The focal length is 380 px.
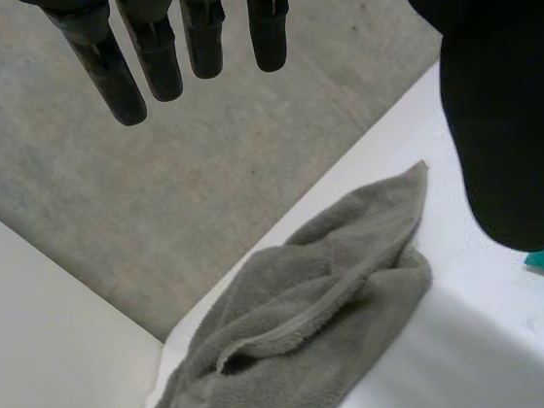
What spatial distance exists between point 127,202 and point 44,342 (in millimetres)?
257

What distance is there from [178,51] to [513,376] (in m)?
0.625

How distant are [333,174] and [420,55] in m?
0.279

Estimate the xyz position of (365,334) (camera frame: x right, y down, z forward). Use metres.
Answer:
(0.071, 0.100, 0.289)

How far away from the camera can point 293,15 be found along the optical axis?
65.4 centimetres

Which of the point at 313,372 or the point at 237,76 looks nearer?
the point at 313,372

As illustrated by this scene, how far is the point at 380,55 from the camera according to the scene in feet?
2.268

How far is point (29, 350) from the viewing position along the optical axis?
1.580 ft

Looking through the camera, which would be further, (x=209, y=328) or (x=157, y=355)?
(x=157, y=355)

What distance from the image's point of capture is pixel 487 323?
23.8cm

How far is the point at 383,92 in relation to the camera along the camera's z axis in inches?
27.83

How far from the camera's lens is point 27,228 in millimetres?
661

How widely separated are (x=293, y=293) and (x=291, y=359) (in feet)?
0.187

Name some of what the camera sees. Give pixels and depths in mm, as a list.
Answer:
- crumpled grey towel (307, 329): 294 mm

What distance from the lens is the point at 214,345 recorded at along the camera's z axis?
347 millimetres

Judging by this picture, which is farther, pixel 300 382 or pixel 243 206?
pixel 243 206

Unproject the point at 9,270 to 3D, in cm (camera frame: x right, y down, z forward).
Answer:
(-39.0, 9.9, 56.9)

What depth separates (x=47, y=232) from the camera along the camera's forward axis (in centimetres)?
66.7
